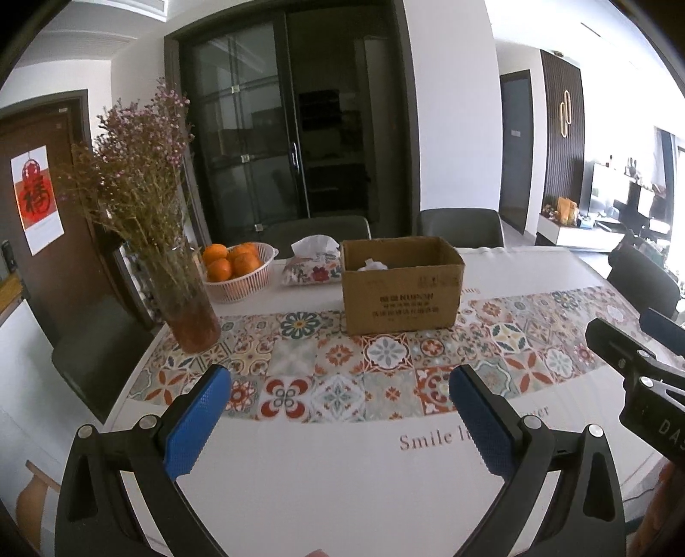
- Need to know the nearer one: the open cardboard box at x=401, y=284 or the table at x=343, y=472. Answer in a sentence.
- Looking at the open cardboard box at x=401, y=284 and the table at x=343, y=472, the camera sits closer to the table.
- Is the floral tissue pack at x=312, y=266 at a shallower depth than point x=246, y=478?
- no
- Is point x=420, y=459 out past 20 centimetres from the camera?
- yes
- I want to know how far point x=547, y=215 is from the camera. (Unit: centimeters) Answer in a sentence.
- Point x=547, y=215 lies at roughly 212.9 centimetres from the camera.
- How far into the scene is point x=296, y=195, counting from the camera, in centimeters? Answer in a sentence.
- Point x=296, y=195 sits 167.8 centimetres from the camera.
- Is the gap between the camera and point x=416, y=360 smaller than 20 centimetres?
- no
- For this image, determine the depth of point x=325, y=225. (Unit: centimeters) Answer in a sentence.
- Point x=325, y=225 appears at a camera distance of 86.8 centimetres.
